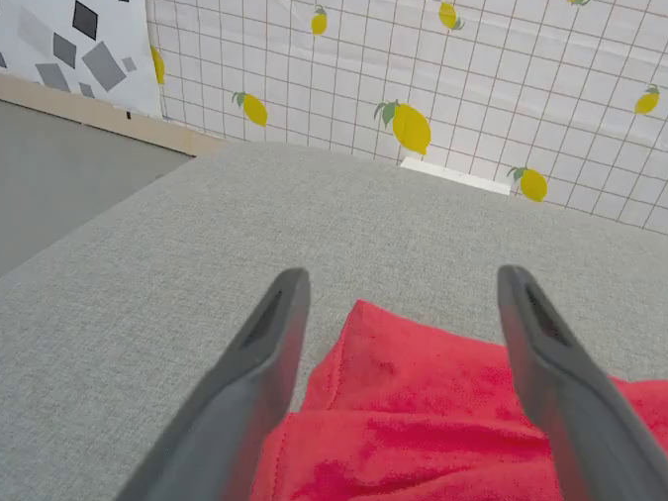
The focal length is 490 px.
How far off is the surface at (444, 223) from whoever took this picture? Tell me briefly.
In camera coordinates, the surface at (444, 223) has a depth of 358 millimetres.
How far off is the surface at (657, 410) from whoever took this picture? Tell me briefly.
In camera coordinates, the surface at (657, 410) has a depth of 211 millimetres.
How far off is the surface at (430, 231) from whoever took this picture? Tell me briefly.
In camera coordinates, the surface at (430, 231) has a depth of 346 millimetres.
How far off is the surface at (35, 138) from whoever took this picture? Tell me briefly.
In camera coordinates, the surface at (35, 138) has a depth of 1190 millimetres.
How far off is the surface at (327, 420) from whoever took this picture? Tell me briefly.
In camera coordinates, the surface at (327, 420) has a depth of 189 millimetres.
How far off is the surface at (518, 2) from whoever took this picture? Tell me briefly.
In camera coordinates, the surface at (518, 2) has a depth of 741 millimetres.
